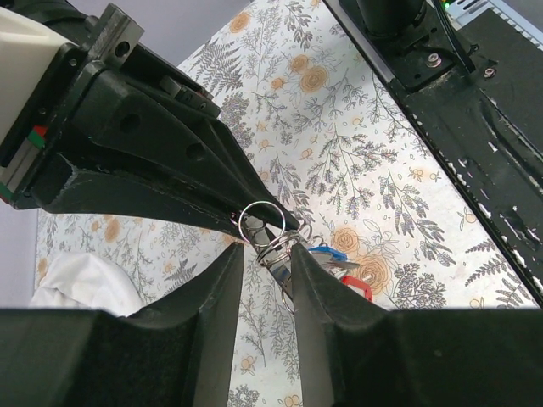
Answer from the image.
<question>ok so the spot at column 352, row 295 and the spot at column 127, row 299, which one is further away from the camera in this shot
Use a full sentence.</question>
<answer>Between the spot at column 352, row 295 and the spot at column 127, row 299, the one lying at greater depth is the spot at column 127, row 299.</answer>
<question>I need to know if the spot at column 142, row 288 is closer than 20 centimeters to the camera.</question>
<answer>No</answer>
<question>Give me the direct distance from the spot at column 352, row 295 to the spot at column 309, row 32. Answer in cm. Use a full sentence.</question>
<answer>The distance separating the spot at column 352, row 295 and the spot at column 309, row 32 is roughly 45.9 centimeters.</answer>
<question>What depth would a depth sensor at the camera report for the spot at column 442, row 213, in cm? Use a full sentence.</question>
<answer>The camera is separated from the spot at column 442, row 213 by 30.1 centimeters.</answer>
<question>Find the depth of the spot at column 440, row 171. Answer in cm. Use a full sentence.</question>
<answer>The estimated depth of the spot at column 440, row 171 from the camera is 31.3 centimeters.</answer>
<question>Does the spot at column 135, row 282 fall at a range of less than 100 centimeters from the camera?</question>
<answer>Yes</answer>
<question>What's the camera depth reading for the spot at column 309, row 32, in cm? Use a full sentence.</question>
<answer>Seen from the camera, the spot at column 309, row 32 lies at a depth of 45.9 centimeters.</answer>
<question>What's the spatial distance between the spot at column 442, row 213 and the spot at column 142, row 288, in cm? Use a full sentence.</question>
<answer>The distance from the spot at column 442, row 213 to the spot at column 142, row 288 is 40.0 centimeters.</answer>
